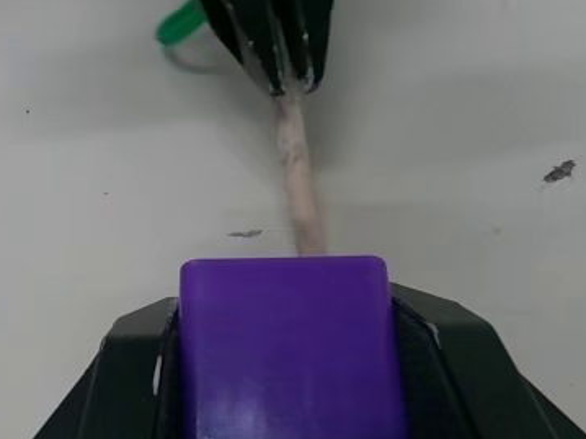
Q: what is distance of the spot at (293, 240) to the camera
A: 0.121 metres.
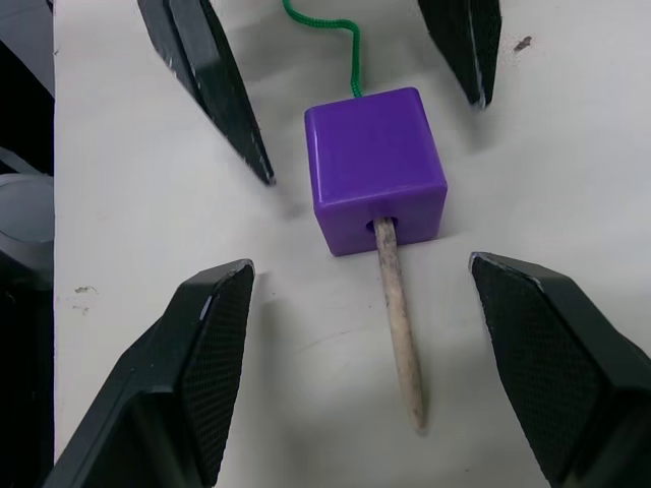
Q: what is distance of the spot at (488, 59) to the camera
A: 0.097 metres.
